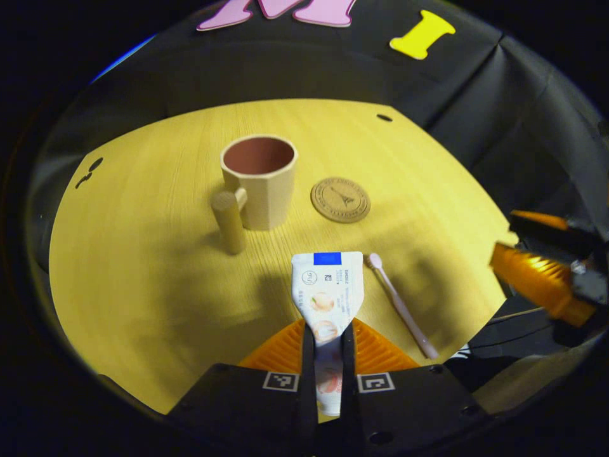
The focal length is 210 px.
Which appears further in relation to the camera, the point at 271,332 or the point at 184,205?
the point at 184,205

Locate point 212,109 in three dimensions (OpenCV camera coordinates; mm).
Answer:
(-259, -356, 414)

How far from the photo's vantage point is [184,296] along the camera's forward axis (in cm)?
19.1

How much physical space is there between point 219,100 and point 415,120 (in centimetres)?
72.3

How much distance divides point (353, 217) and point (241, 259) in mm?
161

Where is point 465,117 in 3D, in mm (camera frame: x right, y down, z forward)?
(611, -519, 494)

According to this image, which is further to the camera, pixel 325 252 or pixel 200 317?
pixel 200 317

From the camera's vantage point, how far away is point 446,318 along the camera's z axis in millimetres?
212

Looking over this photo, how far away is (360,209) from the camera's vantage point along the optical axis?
28.7 centimetres

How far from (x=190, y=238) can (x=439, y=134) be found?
0.922 metres

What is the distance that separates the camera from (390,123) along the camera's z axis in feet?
1.613

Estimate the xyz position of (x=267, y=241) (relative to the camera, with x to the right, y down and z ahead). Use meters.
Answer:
(-0.045, 0.018, 0.243)

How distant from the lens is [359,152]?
0.375 metres

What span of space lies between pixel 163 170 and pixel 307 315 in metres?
0.360

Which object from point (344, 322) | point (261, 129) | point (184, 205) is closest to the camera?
point (344, 322)

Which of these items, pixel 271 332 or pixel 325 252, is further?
pixel 271 332

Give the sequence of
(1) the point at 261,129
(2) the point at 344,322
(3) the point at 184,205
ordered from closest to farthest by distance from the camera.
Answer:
(2) the point at 344,322
(3) the point at 184,205
(1) the point at 261,129

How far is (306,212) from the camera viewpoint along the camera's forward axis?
27.1 centimetres

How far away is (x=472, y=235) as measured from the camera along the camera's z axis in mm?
303

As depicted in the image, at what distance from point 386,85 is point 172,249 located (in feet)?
2.339

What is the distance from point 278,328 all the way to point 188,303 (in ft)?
0.347

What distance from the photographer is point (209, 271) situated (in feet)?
0.698

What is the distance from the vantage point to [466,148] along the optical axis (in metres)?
0.574
